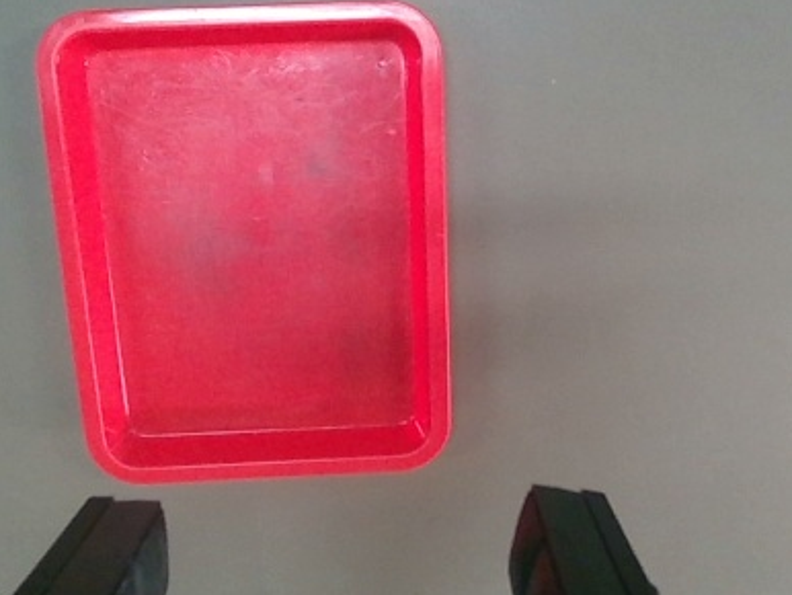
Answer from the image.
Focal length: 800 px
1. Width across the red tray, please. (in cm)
26.0 centimetres
